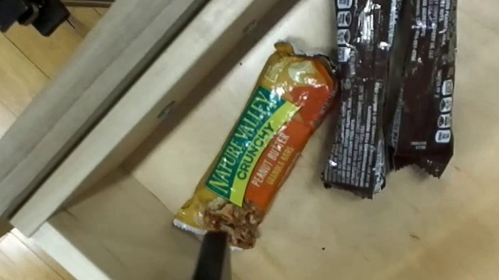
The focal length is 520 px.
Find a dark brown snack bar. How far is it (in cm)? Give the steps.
Position in the image: (420, 136)
Endpoints: (397, 54), (454, 58)
Size in pixels = sqrt((454 - 397)^2 + (58 - 54)^2) = 57 px
Actual size ≈ 2.8 cm
Distance from the camera = focal length * actual size / size in pixels = 520 * 2.8 / 57 = 25.5 cm
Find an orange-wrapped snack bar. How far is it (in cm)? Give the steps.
Position in the image: (228, 205)
Endpoints: (232, 131), (293, 165)
Size in pixels = sqrt((293 - 232)^2 + (165 - 131)^2) = 70 px
Actual size ≈ 3.8 cm
Distance from the camera = focal length * actual size / size in pixels = 520 * 3.8 / 70 = 28.2 cm
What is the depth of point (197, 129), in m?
0.310
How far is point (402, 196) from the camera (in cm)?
30.7
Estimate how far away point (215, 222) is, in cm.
30.6
